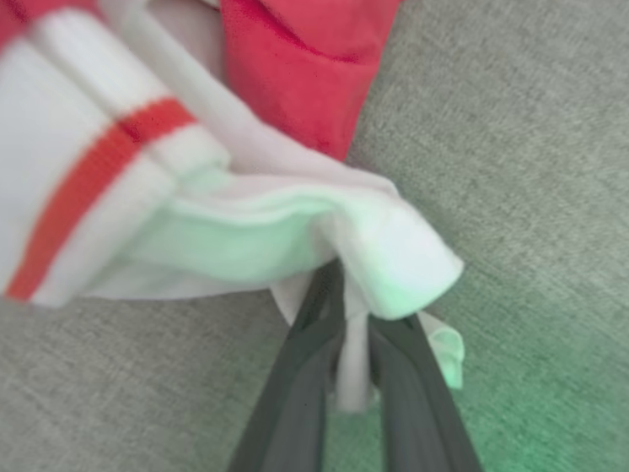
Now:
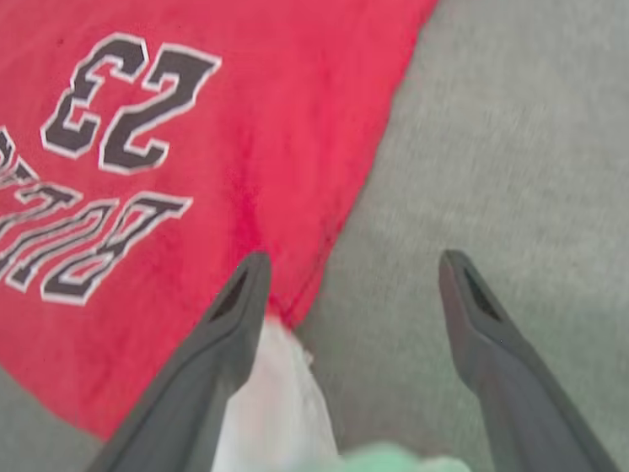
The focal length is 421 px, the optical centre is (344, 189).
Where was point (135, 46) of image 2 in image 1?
out of view
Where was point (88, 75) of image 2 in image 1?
out of view
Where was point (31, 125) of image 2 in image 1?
out of view
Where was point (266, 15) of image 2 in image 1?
out of view
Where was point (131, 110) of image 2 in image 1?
out of view
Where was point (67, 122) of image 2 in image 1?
out of view
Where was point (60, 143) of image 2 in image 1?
out of view
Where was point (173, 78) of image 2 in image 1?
out of view
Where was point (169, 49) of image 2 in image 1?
out of view
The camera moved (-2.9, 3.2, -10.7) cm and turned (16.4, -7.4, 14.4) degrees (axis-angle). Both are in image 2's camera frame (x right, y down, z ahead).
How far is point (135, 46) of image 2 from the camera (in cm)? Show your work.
Match in image 1: out of view, so can't triangulate
Depth ≈ 24.2 cm
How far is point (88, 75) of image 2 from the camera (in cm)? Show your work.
Match in image 1: out of view, so can't triangulate
Depth ≈ 24.1 cm
